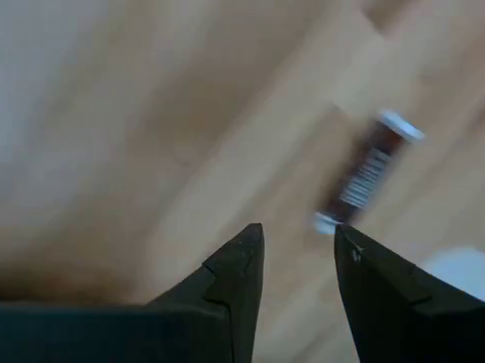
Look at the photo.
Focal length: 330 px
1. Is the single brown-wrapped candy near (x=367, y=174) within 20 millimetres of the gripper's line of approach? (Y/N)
N.
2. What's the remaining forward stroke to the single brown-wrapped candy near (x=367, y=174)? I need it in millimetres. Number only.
94
